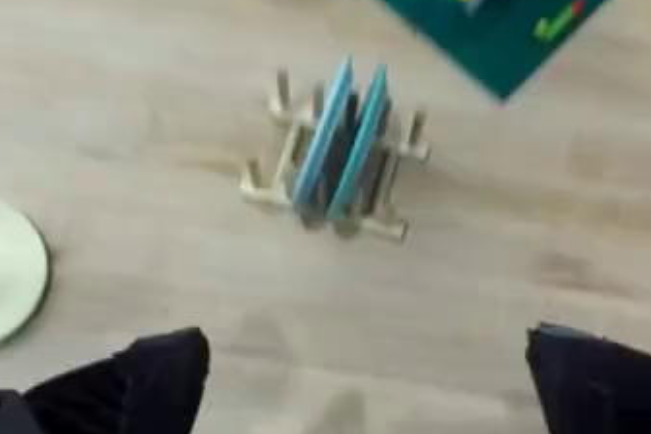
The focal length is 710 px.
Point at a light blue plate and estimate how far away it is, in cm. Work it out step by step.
Location: (340, 88)
Edge pixels: (297, 212), (350, 61)
Size in pixels = √((350 - 297)² + (212 - 61)²) = 160 px
Actual size ≈ 10.4 cm
Distance from the camera = focal length · actual size / size in pixels = 710 · 10.4 / 160 = 46.1 cm
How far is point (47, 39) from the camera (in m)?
0.564
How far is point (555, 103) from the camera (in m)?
0.572
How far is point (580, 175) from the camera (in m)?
0.559
